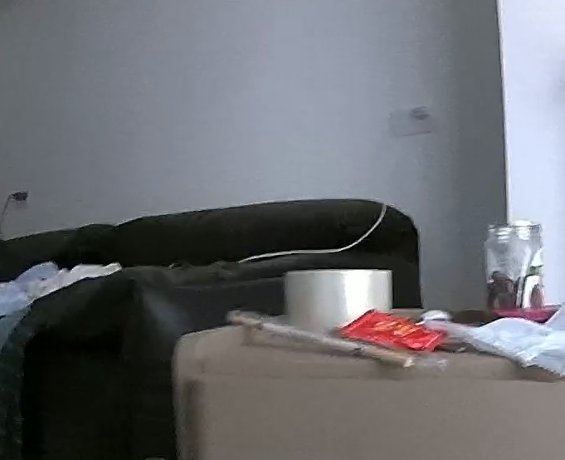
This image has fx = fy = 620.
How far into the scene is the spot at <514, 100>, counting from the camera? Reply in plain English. Roughly 1.22m.
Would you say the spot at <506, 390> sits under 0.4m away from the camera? yes
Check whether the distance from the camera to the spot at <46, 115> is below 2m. no
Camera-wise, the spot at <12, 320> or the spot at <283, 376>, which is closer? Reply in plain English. The spot at <283, 376> sits closer.
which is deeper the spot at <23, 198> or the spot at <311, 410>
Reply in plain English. The farther one is the spot at <23, 198>.
